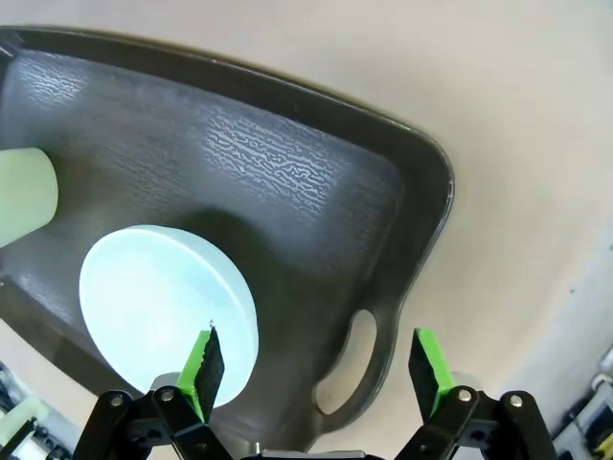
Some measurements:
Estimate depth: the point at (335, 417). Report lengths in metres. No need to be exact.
0.20 m.

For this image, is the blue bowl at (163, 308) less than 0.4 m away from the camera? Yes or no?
Yes.

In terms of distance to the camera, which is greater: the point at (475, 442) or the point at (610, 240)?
The point at (610, 240).

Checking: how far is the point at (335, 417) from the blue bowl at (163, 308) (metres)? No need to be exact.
0.13 m.

